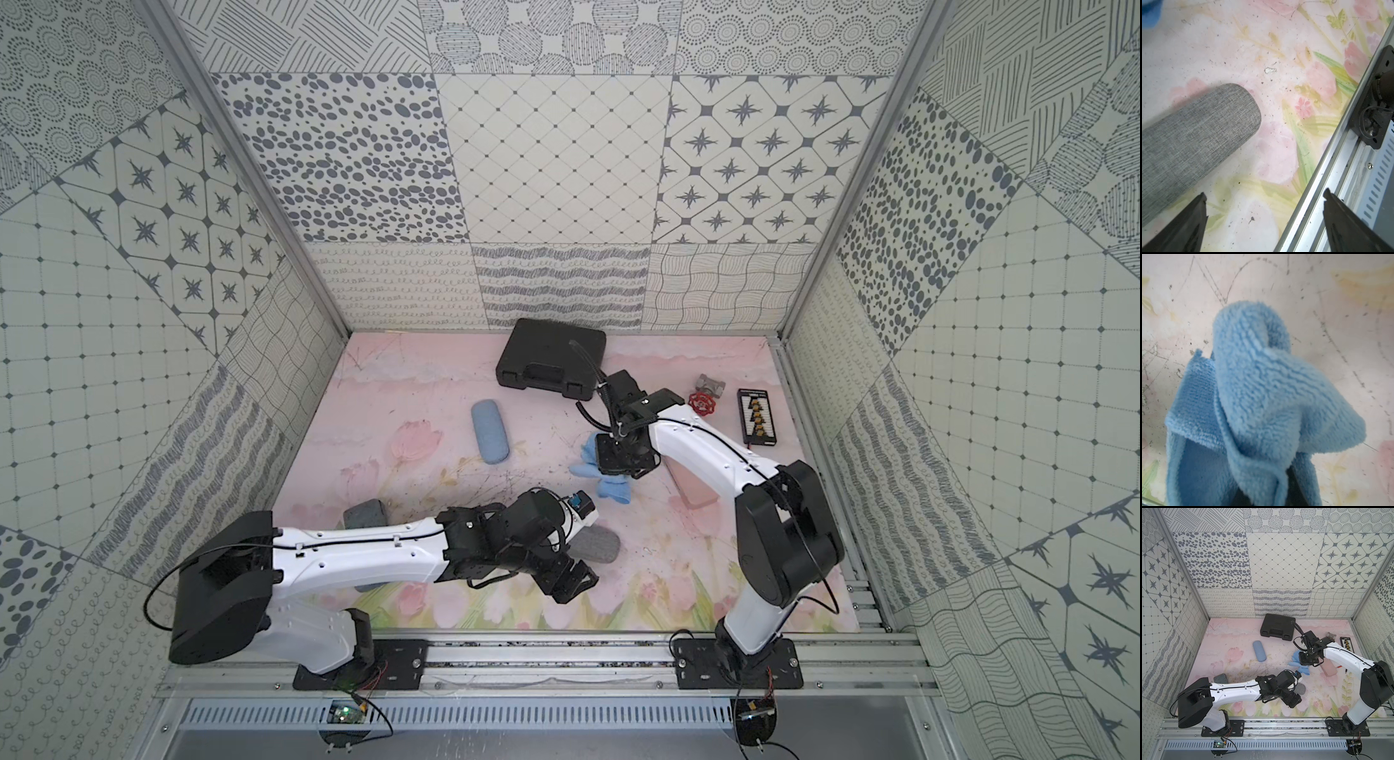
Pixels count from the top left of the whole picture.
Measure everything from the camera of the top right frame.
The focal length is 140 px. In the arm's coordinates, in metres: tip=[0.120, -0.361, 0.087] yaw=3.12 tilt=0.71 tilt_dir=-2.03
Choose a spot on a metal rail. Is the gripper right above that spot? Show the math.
Metal rail: pixel (1340, 152)
Spot straight below the gripper: (1243, 179)
Offset right in the image ≈ 0.153 m
Offset up in the image ≈ 0.026 m
Image right, in the arm's axes = (cos(yaw), sin(yaw)) = (cos(3.12), sin(3.12)) = (-1.000, 0.022)
Image up, in the arm's axes = (-sin(yaw), cos(yaw)) = (-0.022, -1.000)
Move = offset right · image right + offset up · image up = 0.153 · (-1.000, 0.022) + 0.026 · (-0.022, -1.000) = (-0.154, -0.023) m
New position = tip + move = (0.120, -0.361) + (-0.154, -0.023) = (-0.034, -0.384) m
Distance to move = √((-0.154)² + (-0.023)²) = 0.156 m
Lined up (within 0.02 m)? 0.156 ≥ 0.02, so no
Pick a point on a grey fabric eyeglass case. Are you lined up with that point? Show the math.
Grey fabric eyeglass case: pixel (1164, 156)
Spot straight below the gripper: (1243, 179)
Offset right in the image ≈ -0.072 m
Offset up in the image ≈ 0.028 m
Image right, in the arm's axes = (cos(yaw), sin(yaw)) = (cos(3.12), sin(3.12)) = (-1.000, 0.022)
Image up, in the arm's axes = (-sin(yaw), cos(yaw)) = (-0.022, -1.000)
Move = offset right · image right + offset up · image up = -0.072 · (-1.000, 0.022) + 0.028 · (-0.022, -1.000) = (0.071, -0.030) m
New position = tip + move = (0.120, -0.361) + (0.071, -0.030) = (0.191, -0.391) m
Distance to move = √(0.071² + (-0.030)²) = 0.077 m
Lined up (within 0.02 m)? 0.077 ≥ 0.02, so no
